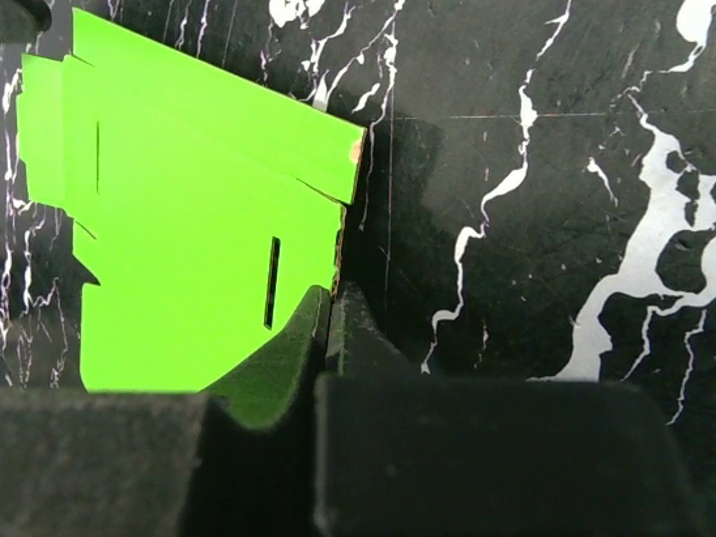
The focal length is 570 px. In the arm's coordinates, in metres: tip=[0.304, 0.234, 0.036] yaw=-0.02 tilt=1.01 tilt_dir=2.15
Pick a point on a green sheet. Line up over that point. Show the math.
Green sheet: at (197, 171)
Going straight down, the gripper lands at: (385, 283)
Offset right in the image: about -0.079 m
Offset up in the image: about 0.033 m
Image right, in the arm's axes = (cos(yaw), sin(yaw)) = (cos(-0.02), sin(-0.02)) = (1.000, -0.020)
Image up, in the arm's axes = (-sin(yaw), cos(yaw)) = (0.020, 1.000)
Move = offset right * image right + offset up * image up = -0.079 * (1.000, -0.020) + 0.033 * (0.020, 1.000) = (-0.078, 0.035) m
Target = tip + move = (0.304, 0.234) + (-0.078, 0.035) = (0.226, 0.269) m
Length of the move = sqrt((-0.078)^2 + 0.035^2) = 0.085 m
Lined up before moving (within 0.02 m)? 0.085 >= 0.02, so no
